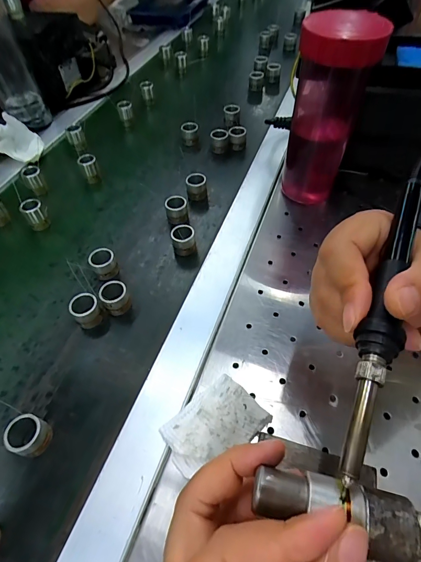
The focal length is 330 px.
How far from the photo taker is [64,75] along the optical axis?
23.24 inches

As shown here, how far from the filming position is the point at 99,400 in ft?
0.89

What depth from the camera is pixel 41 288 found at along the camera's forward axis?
0.34 metres

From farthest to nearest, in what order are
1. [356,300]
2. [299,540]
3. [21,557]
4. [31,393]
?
[31,393], [21,557], [356,300], [299,540]

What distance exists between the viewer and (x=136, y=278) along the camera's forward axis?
0.34m

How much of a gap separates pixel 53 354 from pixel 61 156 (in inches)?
14.23

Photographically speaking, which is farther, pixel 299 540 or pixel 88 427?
pixel 88 427

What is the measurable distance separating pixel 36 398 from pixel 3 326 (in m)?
0.09

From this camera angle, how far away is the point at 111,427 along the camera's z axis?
0.850 feet

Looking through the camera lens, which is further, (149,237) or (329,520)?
(149,237)

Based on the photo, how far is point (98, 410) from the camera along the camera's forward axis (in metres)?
0.27

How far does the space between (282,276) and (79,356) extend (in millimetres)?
202

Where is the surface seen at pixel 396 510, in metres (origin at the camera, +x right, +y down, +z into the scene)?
(0.074, 0.092, 0.134)

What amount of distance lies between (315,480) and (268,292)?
190 millimetres

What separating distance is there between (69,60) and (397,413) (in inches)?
28.10

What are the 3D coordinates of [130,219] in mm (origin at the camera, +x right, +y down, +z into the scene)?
(-97, -74, 403)

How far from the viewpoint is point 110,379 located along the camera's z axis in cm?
28.1

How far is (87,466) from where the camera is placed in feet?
0.80

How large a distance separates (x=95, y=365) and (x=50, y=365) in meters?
0.04

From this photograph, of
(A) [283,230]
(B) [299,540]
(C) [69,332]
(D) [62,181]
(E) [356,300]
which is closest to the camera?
(B) [299,540]

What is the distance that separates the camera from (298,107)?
0.42 metres

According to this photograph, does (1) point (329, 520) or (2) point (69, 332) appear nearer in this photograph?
(1) point (329, 520)

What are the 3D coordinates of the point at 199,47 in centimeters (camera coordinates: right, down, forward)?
(-2.5, -53.2, 76.4)
